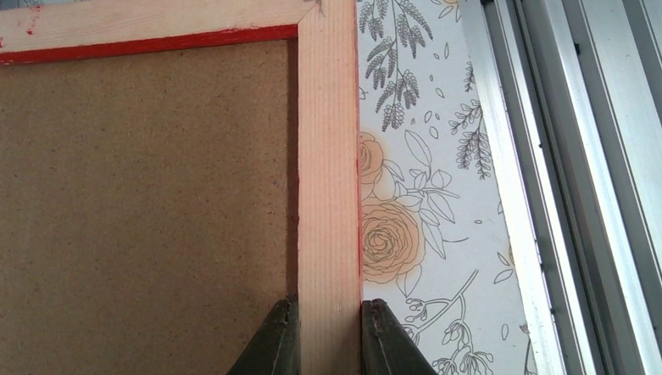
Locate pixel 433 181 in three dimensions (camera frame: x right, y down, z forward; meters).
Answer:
(0.049, -0.003, 0.178)

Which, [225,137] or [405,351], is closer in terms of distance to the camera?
[405,351]

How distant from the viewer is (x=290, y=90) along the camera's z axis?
10.5cm

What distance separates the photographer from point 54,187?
0.114m

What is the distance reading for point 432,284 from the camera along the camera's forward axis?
0.555ft

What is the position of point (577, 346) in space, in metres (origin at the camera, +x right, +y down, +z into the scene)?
(0.113, 0.073, 0.169)

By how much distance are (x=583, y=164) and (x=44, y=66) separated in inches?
8.77

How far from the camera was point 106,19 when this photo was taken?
0.355 ft

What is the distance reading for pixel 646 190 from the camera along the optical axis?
17.0 centimetres

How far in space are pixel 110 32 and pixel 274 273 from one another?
87 millimetres

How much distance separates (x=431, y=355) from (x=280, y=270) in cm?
9.9

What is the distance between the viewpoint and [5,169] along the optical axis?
0.116 meters

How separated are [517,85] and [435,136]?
53mm

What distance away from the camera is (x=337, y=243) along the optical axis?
3.58 inches

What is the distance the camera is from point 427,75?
18.9 cm

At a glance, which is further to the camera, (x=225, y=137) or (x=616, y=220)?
(x=616, y=220)

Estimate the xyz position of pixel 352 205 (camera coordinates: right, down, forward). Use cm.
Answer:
(0.5, 0.5, 9.3)

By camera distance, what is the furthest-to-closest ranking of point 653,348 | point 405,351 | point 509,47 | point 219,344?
point 509,47 → point 653,348 → point 219,344 → point 405,351

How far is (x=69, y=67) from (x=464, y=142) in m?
0.165

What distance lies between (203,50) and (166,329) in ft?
0.277

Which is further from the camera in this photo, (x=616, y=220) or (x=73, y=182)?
(x=616, y=220)

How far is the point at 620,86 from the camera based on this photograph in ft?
0.590

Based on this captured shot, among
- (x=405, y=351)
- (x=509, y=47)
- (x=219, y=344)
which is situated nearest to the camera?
(x=405, y=351)
